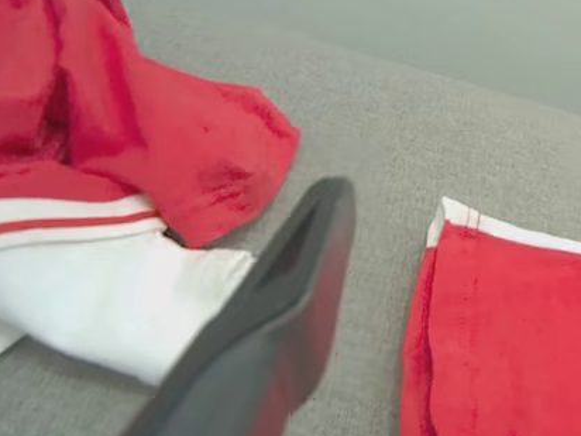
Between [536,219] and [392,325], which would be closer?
[392,325]

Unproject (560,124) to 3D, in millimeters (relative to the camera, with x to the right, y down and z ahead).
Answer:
(170, -59, 416)

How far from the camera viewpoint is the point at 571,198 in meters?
0.35

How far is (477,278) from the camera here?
27.1 centimetres

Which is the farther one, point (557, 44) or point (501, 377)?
point (557, 44)

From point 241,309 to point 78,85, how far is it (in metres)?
0.21

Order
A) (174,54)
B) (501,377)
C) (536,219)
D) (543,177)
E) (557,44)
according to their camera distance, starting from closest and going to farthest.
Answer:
(501,377)
(536,219)
(543,177)
(174,54)
(557,44)

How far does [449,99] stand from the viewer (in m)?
0.42

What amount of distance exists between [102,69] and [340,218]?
0.21 m

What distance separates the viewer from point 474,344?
0.25 metres

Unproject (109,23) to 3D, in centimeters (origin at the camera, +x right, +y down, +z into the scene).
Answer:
(-7.2, -8.0, 30.2)

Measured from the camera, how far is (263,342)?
8.1 centimetres

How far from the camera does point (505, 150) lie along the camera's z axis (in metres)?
0.38

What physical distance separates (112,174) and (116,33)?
2.67 inches

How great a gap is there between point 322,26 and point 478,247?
51.5 cm

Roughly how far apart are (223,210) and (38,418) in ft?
0.29

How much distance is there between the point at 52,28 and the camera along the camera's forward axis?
28.5 centimetres

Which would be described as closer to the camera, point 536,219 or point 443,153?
point 536,219

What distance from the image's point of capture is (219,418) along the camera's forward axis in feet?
0.24

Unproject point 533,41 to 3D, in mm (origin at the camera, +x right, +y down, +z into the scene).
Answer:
(256, -189, 696)

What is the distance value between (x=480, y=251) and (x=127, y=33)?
175 millimetres

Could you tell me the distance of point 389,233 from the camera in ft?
1.00

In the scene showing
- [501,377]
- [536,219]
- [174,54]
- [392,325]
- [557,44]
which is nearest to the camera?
[501,377]
